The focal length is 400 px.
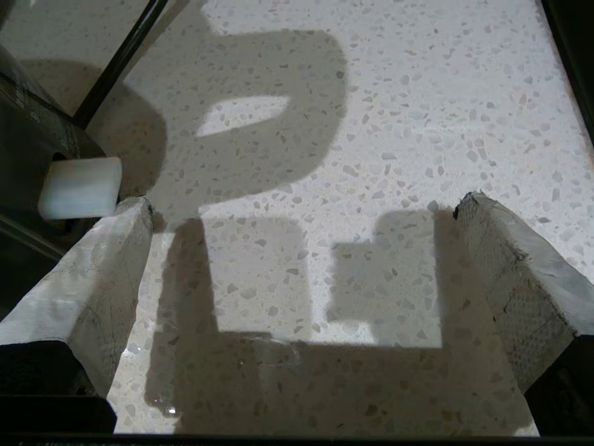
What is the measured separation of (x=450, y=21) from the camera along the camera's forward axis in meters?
0.176

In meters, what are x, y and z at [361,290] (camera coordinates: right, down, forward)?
(0.020, 0.022, 0.131)

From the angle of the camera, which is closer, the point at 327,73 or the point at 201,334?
the point at 201,334

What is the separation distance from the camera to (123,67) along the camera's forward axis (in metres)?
0.182

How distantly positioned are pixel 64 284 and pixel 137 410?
0.192 feet

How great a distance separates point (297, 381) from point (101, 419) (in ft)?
0.221

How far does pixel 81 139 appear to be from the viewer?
0.146 metres

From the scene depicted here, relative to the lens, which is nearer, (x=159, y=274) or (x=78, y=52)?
(x=159, y=274)

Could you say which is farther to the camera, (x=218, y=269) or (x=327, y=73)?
(x=327, y=73)

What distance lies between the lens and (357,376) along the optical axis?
0.120 meters

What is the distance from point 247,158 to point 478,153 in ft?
0.275

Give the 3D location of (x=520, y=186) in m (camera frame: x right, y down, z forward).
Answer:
(0.075, -0.012, 0.141)

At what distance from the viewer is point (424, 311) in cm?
12.7

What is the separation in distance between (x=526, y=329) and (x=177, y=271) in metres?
0.105

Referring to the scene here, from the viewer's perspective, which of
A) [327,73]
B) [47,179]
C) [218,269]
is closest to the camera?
[47,179]

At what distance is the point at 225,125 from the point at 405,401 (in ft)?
0.392

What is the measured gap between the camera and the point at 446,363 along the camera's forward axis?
0.120m

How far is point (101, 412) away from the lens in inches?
2.52

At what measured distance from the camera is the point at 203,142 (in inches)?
6.39

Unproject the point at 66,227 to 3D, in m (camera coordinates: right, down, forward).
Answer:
(-0.069, 0.001, 0.116)

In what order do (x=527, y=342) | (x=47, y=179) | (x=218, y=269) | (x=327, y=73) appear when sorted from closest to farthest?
(x=527, y=342)
(x=47, y=179)
(x=218, y=269)
(x=327, y=73)

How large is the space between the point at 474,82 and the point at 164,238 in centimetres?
13.2

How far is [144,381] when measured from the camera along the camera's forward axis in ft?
0.407
